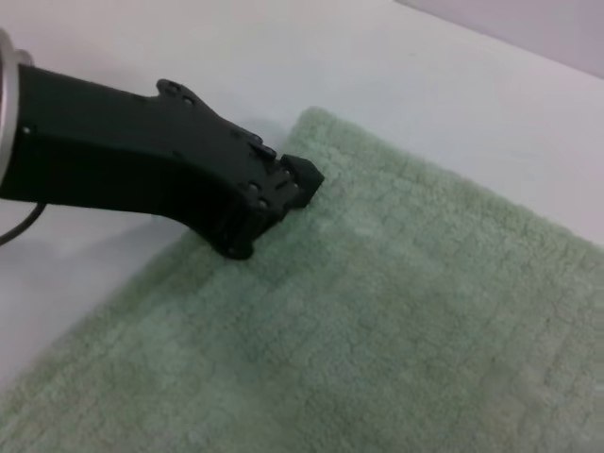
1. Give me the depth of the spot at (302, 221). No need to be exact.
roughly 27 cm
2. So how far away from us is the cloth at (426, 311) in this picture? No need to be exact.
roughly 23 cm
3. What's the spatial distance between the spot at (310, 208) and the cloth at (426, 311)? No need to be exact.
roughly 7 cm
